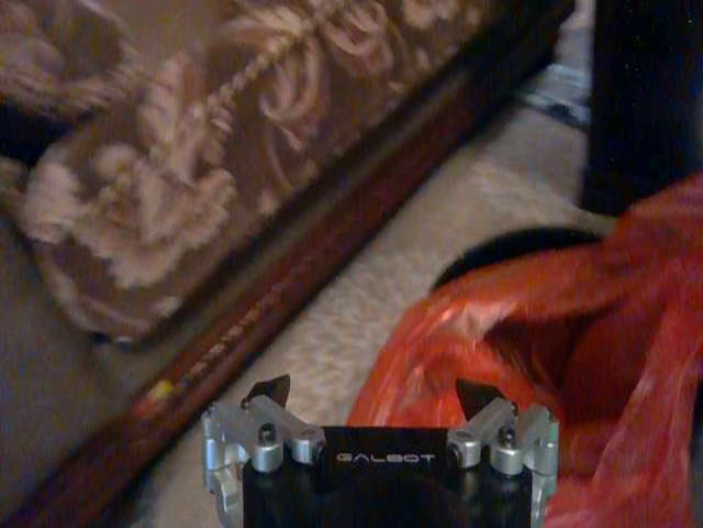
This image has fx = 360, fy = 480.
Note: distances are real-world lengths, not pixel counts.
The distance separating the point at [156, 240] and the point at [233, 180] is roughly 125 mm.
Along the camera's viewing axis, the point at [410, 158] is 889 mm out.
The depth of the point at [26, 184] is 489 mm.
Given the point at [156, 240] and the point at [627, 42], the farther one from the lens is the point at [627, 42].
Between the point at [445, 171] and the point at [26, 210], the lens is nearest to the point at [26, 210].
